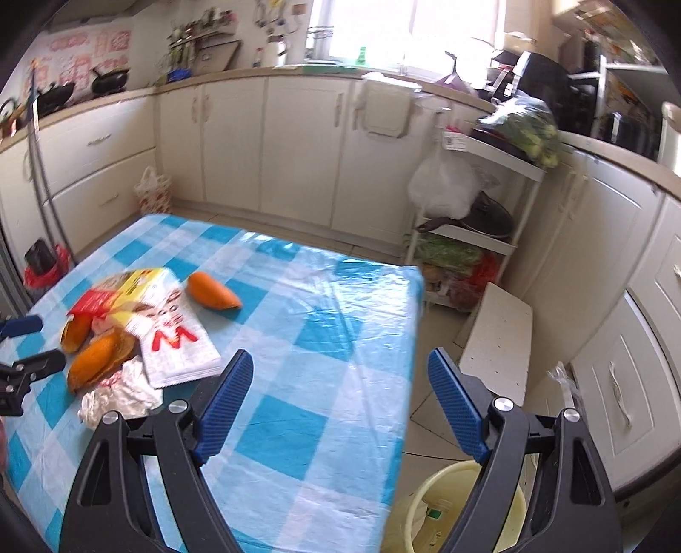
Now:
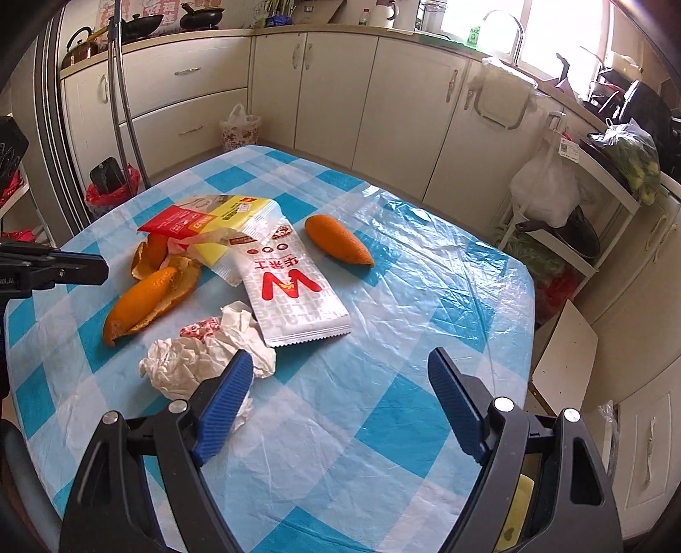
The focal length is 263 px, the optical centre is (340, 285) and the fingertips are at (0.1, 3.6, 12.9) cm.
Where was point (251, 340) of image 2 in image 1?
[141, 383]
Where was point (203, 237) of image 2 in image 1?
[115, 310]
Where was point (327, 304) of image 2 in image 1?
[201, 351]
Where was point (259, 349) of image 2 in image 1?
[148, 390]
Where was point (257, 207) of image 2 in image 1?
[153, 277]
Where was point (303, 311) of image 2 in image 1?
[181, 358]
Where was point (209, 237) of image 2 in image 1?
[119, 309]
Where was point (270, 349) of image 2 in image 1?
[155, 389]
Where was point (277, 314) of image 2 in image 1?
[161, 362]
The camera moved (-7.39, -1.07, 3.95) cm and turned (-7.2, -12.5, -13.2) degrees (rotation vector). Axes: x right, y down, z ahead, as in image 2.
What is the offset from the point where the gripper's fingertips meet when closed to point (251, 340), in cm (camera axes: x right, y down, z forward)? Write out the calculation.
In image 1: (141, 383)
Lens distortion: too large to triangulate
Depth ≈ 14.7 cm
Right of the camera ≈ -5.3 cm
Down from the camera ≈ 3.3 cm
From the fingertips = (right, down, depth) - fingertips = (-5.3, 3.3, 14.7) - (0.1, 3.6, 12.9) = (-5.4, -0.3, 1.8) cm
Would closing now pinch that exact spot? no
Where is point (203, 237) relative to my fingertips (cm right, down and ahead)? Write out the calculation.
In image 1: (115, 310)
Lens distortion: too large to triangulate
Depth ≈ 19.0 cm
Right of the camera ≈ -11.2 cm
Down from the camera ≈ -3.9 cm
From the fingertips = (right, down, depth) - fingertips = (-11.2, -3.9, 19.0) - (0.1, 3.6, 12.9) = (-11.3, -7.5, 6.1) cm
Would closing now pinch that exact spot? no
